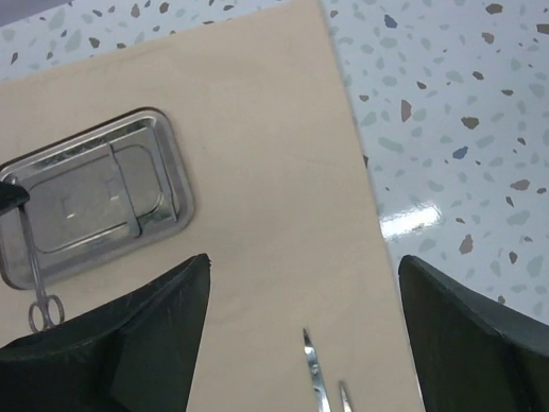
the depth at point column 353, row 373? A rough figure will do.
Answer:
0.42 m.
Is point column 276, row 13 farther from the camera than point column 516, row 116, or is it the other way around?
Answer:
Point column 276, row 13.
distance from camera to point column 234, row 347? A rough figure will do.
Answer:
0.45 m.
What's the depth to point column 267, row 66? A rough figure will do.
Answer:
0.51 m.
